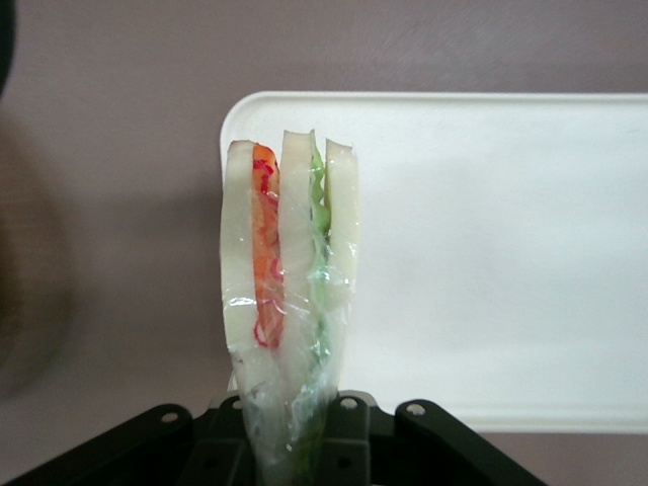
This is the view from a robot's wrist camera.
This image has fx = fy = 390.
**Looking at this photo, is the spot at pixel (595, 413) or the spot at pixel (459, 139) farther from where the picture was taken?**
spot at pixel (595, 413)

**Which sits further from the lens, the spot at pixel (565, 315) or the spot at pixel (275, 98)?**
spot at pixel (565, 315)

**Pick the nearer of the spot at pixel (606, 428) and the spot at pixel (269, 131).**
spot at pixel (269, 131)

**The spot at pixel (573, 451): more than 19 centimetres from the lens or not? (yes/no)**
yes

**The spot at pixel (606, 428) is how far from the spot at pixel (573, 451) in cm? Just the number.**
3.5

